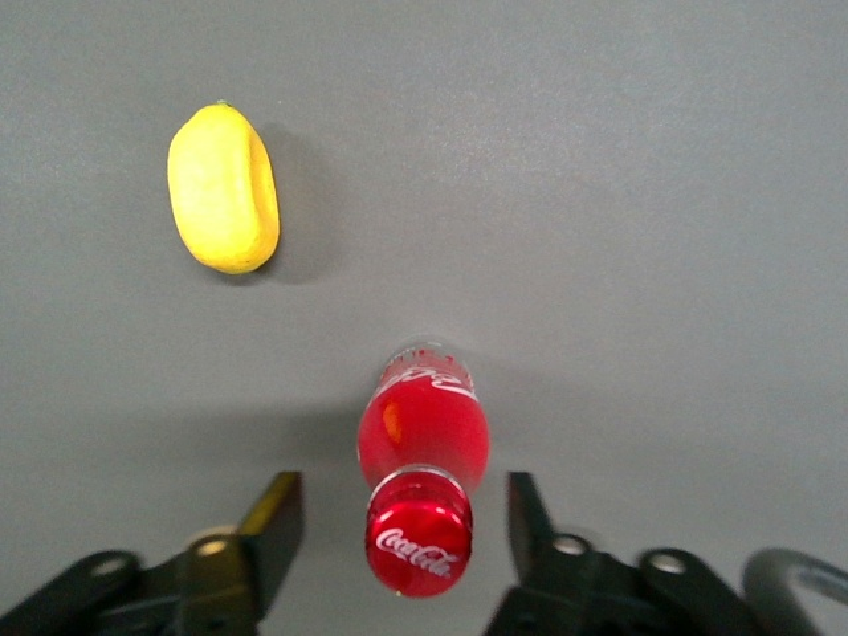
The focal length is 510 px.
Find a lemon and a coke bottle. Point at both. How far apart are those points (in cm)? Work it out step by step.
Lemon: at (223, 188), depth ≈ 24.1 cm
Coke bottle: at (422, 485), depth ≈ 11.6 cm
Offset in the image plane ≈ 13.9 cm
Depth offset = 24.1 - 11.6 = 12.5 cm
Distance = √(offset in the image plane² + depth offset²) = √(13.9² + 12.5²) = 18.7 cm
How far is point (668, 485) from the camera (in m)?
0.31
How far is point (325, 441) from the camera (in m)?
0.30
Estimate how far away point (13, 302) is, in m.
0.29
